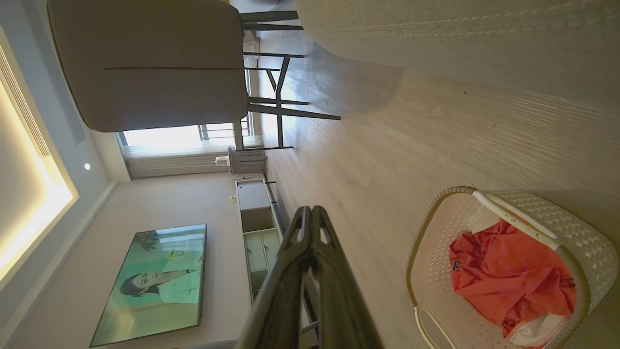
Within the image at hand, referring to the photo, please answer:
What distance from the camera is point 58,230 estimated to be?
2.534 meters

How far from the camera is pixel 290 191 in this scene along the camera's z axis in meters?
2.365

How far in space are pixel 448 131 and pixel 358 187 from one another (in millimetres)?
503

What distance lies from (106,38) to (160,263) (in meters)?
2.165

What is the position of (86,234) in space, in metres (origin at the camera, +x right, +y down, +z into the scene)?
(-2.507, 0.688, 2.612)

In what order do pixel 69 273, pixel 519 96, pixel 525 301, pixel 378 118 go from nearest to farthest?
pixel 525 301 → pixel 519 96 → pixel 378 118 → pixel 69 273

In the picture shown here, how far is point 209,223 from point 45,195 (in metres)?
1.809

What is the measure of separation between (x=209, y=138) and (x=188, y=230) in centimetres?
185.1

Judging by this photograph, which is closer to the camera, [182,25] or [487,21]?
[487,21]

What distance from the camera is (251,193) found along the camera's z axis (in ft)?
9.322

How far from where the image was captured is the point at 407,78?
68.3 centimetres

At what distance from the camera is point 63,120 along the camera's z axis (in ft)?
8.951

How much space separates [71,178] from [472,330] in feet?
13.047

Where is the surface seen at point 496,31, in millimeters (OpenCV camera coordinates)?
(115, -87, 142)

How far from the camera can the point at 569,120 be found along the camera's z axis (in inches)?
13.59

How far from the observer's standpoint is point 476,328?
17.19 inches

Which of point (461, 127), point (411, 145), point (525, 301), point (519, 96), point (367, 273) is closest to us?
point (525, 301)

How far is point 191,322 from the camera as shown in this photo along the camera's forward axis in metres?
1.784

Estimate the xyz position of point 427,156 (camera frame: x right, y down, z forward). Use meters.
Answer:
(0.314, -0.045, 0.633)

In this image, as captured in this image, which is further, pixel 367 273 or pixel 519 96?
pixel 367 273

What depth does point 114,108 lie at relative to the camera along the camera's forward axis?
762mm

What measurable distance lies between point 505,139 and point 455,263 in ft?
0.846

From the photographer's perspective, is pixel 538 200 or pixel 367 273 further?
pixel 367 273
